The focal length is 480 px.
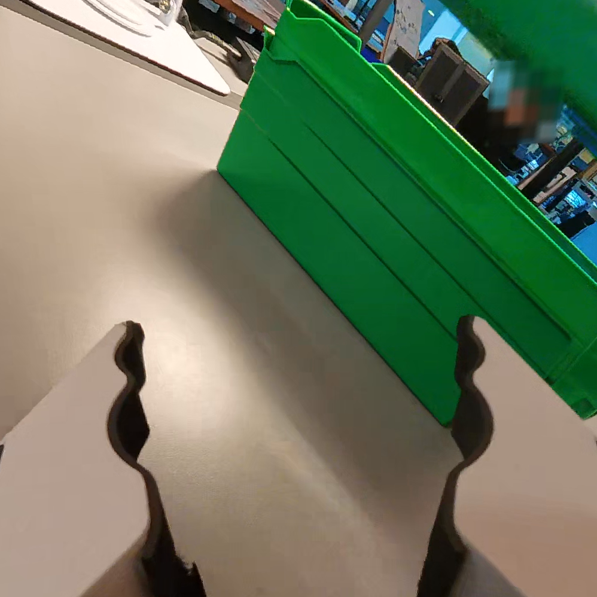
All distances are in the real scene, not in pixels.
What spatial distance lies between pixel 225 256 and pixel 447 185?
13.9cm

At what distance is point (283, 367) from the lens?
10.37 inches

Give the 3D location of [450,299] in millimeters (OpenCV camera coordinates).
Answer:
(93, 3, 297)

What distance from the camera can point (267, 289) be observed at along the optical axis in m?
0.314

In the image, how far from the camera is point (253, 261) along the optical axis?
13.04 inches

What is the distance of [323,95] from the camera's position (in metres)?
0.330

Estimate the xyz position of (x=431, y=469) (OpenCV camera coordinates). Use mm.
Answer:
(79, 104, 275)

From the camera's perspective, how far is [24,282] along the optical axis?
0.202 m

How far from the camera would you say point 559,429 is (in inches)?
3.41

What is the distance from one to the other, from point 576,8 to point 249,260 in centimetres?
20.9

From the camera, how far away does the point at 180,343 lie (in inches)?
9.04

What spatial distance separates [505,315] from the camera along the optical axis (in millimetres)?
277

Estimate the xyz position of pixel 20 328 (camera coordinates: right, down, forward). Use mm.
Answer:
(-106, 13, 184)

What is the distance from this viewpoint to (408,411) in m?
0.309
